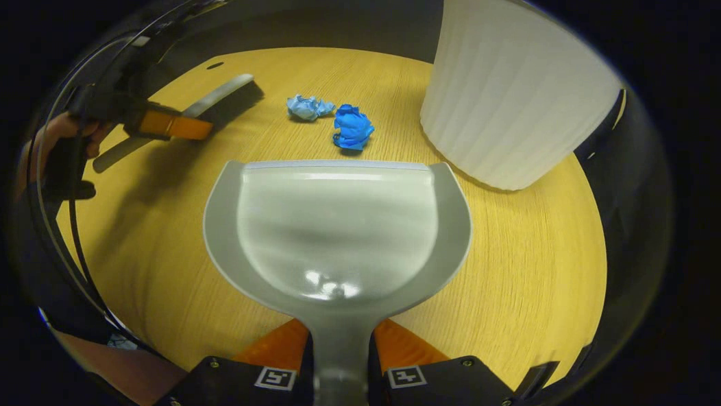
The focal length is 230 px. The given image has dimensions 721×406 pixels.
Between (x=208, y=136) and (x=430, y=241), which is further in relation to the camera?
(x=208, y=136)

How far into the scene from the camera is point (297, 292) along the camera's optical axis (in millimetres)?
137

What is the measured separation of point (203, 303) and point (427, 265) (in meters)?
0.19

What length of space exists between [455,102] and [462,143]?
0.156 ft

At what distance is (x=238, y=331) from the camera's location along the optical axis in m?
0.12

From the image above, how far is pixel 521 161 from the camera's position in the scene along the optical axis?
0.542 ft

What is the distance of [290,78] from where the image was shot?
1.037 ft

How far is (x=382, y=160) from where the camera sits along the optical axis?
0.23 meters

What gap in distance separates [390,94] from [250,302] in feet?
1.14

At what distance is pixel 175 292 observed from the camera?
0.429ft

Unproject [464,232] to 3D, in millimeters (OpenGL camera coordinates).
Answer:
(77, -23, -147)

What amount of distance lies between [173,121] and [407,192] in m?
0.25

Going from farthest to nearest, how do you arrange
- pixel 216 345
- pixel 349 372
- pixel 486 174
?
pixel 486 174
pixel 216 345
pixel 349 372

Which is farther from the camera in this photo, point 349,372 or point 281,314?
point 281,314

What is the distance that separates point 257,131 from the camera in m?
0.24

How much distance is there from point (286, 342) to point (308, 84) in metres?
0.38

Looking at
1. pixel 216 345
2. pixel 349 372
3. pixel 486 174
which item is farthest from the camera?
pixel 486 174

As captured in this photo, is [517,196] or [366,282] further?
[517,196]

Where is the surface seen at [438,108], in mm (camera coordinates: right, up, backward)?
(83, 111, -198)

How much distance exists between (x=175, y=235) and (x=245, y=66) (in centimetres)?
46.2

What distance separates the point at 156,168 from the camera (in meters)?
0.20

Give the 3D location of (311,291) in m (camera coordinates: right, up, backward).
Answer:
(-0.033, -0.070, -0.139)

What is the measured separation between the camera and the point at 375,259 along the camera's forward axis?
0.16 metres
